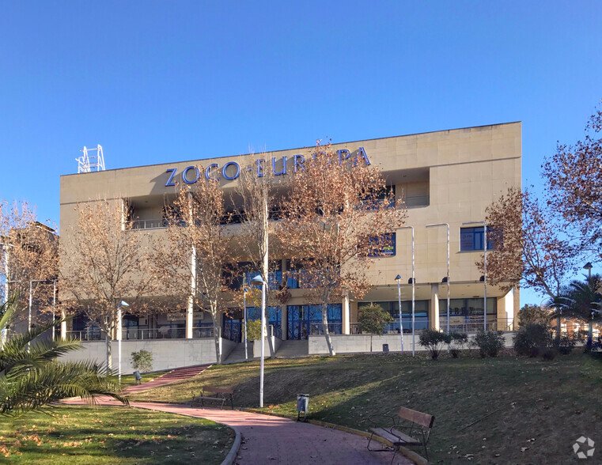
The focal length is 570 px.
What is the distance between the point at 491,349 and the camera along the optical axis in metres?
21.2

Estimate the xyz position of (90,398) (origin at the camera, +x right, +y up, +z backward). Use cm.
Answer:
(-366, -290, -1000)

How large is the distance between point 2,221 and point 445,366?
34.7 m

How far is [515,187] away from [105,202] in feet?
86.8

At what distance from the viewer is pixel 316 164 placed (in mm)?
30703

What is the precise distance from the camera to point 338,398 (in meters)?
17.8

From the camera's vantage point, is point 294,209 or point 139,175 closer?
point 294,209

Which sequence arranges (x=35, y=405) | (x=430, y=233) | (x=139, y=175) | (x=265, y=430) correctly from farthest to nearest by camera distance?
(x=139, y=175) → (x=430, y=233) → (x=265, y=430) → (x=35, y=405)

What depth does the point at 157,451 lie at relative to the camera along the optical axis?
10430 millimetres

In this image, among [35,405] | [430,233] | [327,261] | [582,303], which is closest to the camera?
[35,405]

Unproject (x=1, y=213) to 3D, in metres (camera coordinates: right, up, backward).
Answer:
(-21.12, 1.31, -40.47)

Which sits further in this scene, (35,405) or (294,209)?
(294,209)

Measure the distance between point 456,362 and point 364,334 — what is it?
45.0 feet

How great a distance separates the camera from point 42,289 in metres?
40.4

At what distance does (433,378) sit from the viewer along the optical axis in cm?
1620

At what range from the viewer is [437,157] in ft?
121

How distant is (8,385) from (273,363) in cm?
2034

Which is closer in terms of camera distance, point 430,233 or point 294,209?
point 294,209

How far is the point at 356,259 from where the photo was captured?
34.1m

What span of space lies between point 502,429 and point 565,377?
2497mm

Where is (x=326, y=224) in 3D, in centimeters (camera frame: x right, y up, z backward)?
(133, 39, -3008)

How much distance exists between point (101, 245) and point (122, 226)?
13.5 ft

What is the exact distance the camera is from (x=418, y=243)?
36.2m
